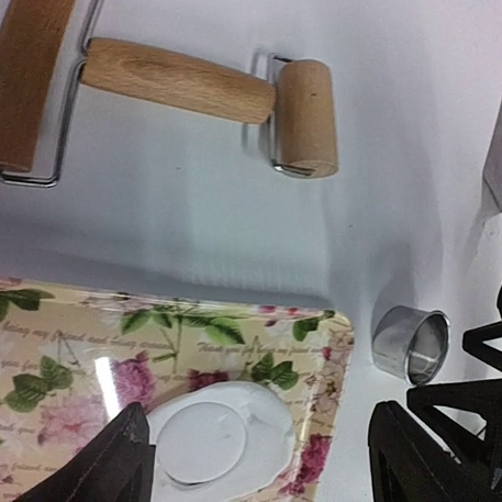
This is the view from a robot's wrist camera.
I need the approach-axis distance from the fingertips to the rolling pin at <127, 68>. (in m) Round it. around 0.09 m
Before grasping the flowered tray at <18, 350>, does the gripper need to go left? yes
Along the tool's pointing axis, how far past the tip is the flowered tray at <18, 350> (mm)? around 38 mm
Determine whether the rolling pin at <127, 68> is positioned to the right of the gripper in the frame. no
